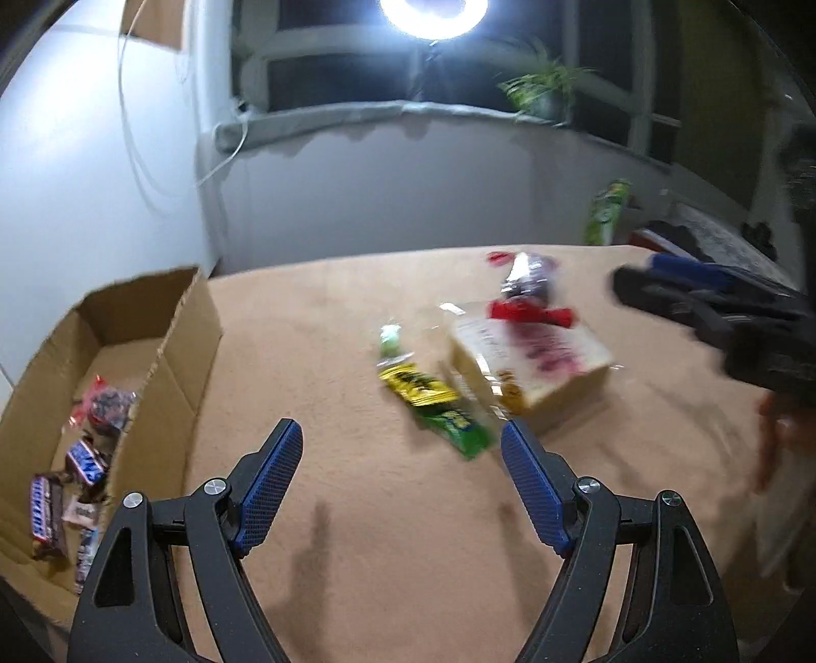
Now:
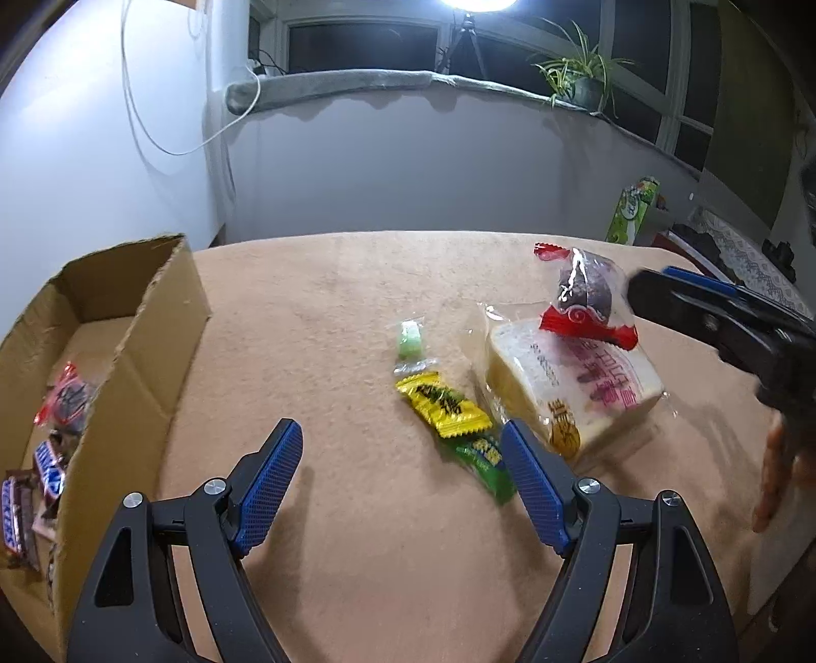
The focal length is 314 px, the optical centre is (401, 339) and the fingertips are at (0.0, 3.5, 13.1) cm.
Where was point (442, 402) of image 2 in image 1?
[416, 382]
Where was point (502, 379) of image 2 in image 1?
[462, 360]
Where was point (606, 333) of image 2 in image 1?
[546, 316]
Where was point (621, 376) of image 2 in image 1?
[566, 350]
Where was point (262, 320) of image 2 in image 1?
[267, 333]
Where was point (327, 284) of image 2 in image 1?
[319, 302]
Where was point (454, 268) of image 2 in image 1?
[427, 281]
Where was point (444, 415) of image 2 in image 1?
[418, 392]
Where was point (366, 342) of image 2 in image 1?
[354, 345]
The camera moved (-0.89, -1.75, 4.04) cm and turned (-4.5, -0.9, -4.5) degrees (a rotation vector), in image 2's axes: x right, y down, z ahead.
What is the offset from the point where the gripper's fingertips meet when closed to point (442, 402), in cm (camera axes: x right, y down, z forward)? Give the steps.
In image 1: (416, 382)
Lens distortion: small
Without the rotation = (416, 382) rotated by (4.5, 0.9, 4.5) degrees = (418, 358)
Shift in y = 358 - 402 = -44 px
Pixels from centre = 358 - 339 = 19 px
Depth = (focal length · move down - pixels from centre · move ahead) / shift = (314 · (-1.75) - 19 · 4.04) / (-44) = (-549.5 - 76.76) / (-44) = -626.26 / (-44) = 14.2 cm
Right of the camera = (x - centre x) · depth / focal length = (442 - 401) · 14.2 / 314 = 1.9 cm
Down from the camera = (y - centre y) · depth / focal length = (402 - 339) · 14.2 / 314 = 2.8 cm
From the fingertips = (right, down, depth) - fingertips = (1.9, 2.8, 14.2) - (0.0, 3.5, 13.1) = (1.9, -0.7, 1.1) cm
If I closed now, would that point be between the fingertips? maybe
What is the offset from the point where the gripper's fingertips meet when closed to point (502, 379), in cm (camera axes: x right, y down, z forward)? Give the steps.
In image 1: (462, 360)
Lens distortion: small
Without the rotation = (462, 360) rotated by (4.5, 0.9, 4.5) degrees = (466, 340)
Shift in y = 340 - 379 = -39 px
Pixels from centre = 340 - 339 = 1 px
Depth = (focal length · move down - pixels from centre · move ahead) / shift = (314 · (-1.75) - 1 · 4.04) / (-39) = (-549.5 - 4.04) / (-39) = -553.54 / (-39) = 14.2 cm
Right of the camera ≈ 4.8 cm
Down from the camera ≈ 1.9 cm
From the fingertips = (right, down, depth) - fingertips = (4.8, 1.9, 14.2) - (0.0, 3.5, 13.1) = (4.8, -1.6, 1.1) cm
If I closed now, would that point be between the fingertips? maybe
